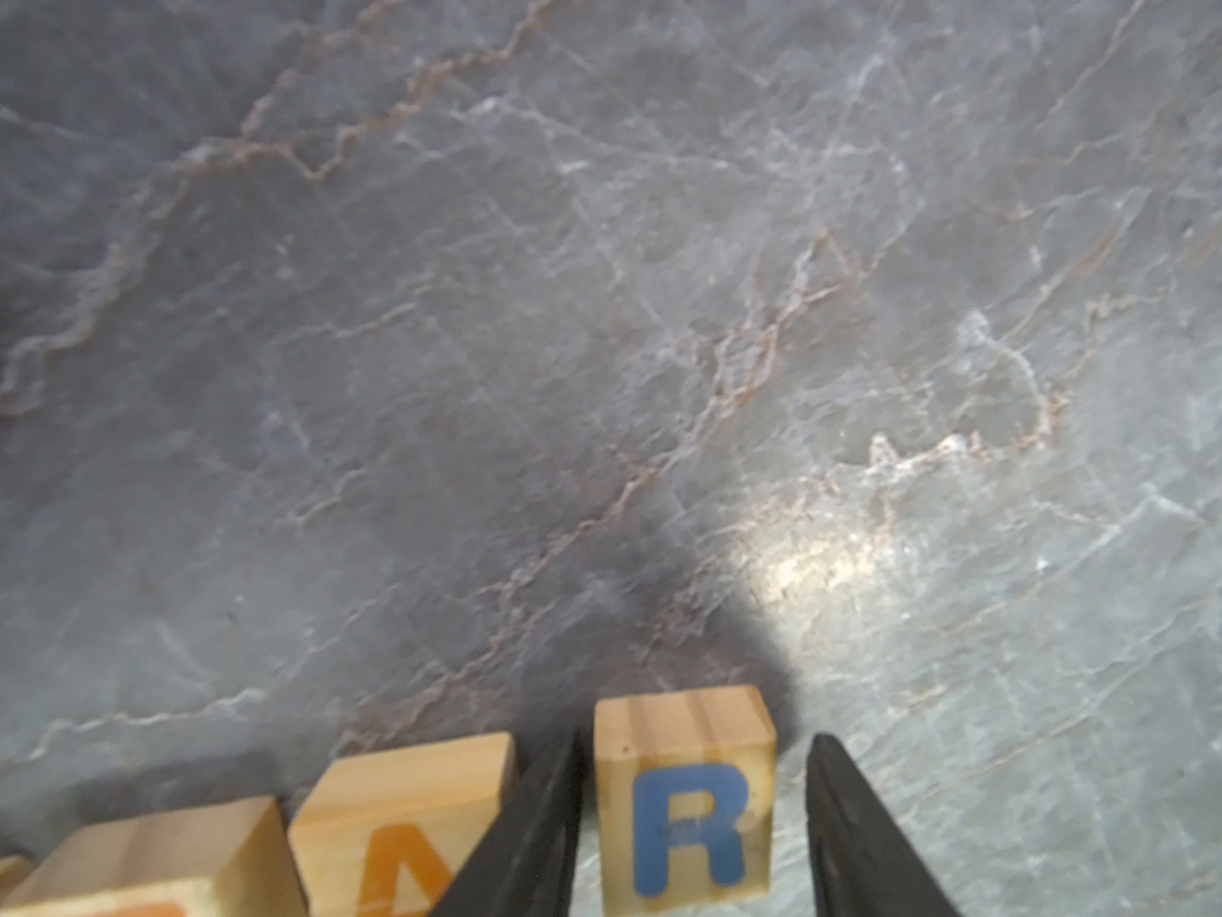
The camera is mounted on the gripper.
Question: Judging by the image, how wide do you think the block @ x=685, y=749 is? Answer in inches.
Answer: 1.1 in

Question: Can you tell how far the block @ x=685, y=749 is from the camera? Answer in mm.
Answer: 83 mm

